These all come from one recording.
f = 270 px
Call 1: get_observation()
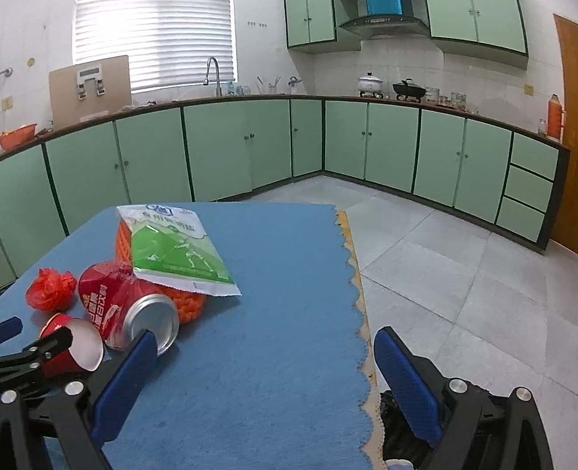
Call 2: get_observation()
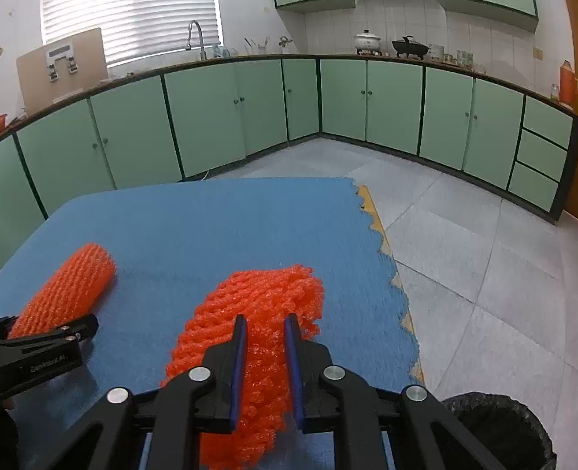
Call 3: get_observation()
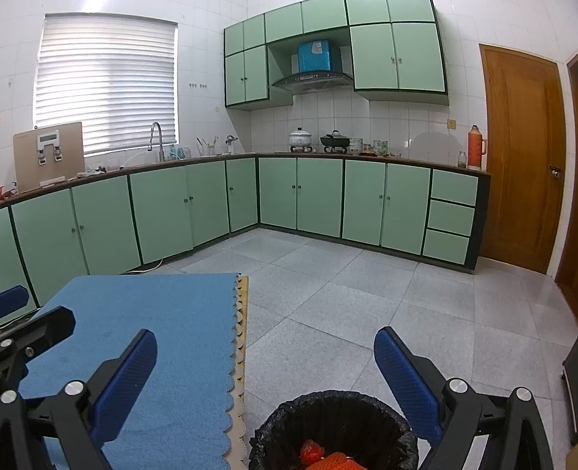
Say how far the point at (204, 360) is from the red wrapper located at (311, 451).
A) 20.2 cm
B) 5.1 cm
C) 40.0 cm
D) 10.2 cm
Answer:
C
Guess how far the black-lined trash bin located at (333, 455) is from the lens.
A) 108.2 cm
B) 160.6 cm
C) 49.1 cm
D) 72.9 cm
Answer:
C
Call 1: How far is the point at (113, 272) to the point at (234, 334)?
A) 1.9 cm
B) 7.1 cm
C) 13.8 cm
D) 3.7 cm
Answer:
C
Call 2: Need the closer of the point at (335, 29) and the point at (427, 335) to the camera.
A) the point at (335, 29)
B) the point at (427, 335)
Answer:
B
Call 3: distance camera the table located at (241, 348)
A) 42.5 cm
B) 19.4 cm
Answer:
A
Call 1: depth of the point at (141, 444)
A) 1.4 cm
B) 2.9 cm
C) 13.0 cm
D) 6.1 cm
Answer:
C
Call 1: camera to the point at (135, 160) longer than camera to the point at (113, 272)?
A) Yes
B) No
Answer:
A
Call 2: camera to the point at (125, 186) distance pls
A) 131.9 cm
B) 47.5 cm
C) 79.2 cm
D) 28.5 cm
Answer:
A
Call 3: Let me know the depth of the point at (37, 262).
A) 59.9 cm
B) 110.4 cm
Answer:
B
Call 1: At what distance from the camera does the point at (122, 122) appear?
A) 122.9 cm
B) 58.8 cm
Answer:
A
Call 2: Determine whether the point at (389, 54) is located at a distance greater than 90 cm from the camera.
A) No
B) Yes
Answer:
B
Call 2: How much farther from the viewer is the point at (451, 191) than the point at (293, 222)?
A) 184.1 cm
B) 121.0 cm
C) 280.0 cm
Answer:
B
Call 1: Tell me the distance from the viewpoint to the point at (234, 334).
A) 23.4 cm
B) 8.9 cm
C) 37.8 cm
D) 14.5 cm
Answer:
A
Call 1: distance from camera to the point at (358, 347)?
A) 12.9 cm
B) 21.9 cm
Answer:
B
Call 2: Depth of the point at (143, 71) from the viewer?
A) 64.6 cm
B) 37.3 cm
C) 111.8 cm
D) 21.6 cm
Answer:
C
